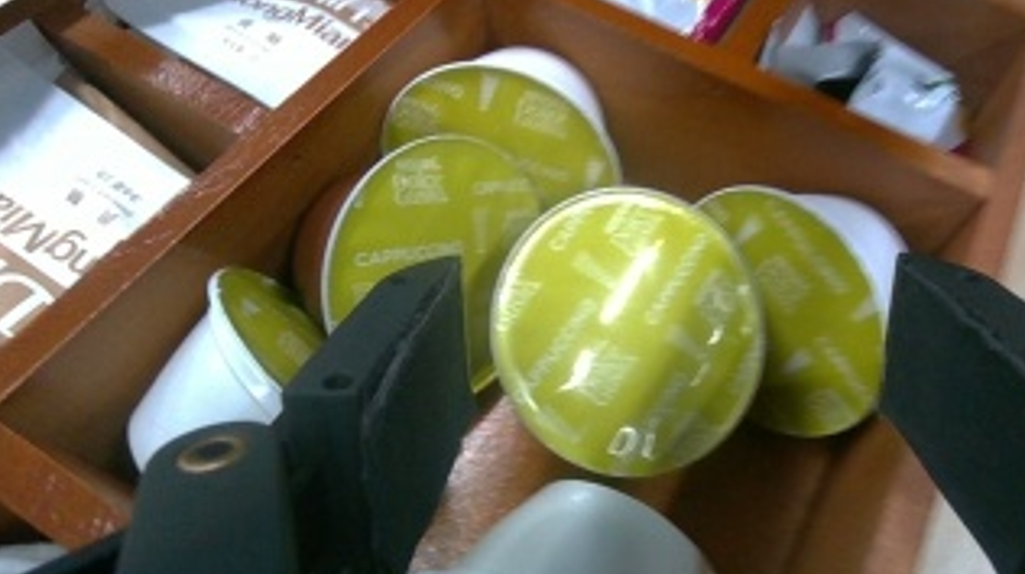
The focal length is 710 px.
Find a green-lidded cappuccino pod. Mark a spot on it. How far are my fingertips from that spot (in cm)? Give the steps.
Where the fingertips would meet: pixel (670, 306), depth ≈ 11.4 cm
Green-lidded cappuccino pod: pixel (627, 325), depth ≈ 12.8 cm
Forward = object depth - fingertip depth = 12.8 - 11.4 = 1.4 cm
Right of the fingertips ≈ -0.6 cm
Down from the fingertips ≈ 0.4 cm
Straight-line distance = sqrt(forward^2 + right^2 + down^2) = sqrt(1.4^2 + (-0.6)^2 + 0.4^2) = 1.6 cm
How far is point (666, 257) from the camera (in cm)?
13.4
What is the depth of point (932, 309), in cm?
8.0
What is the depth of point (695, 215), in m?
0.139
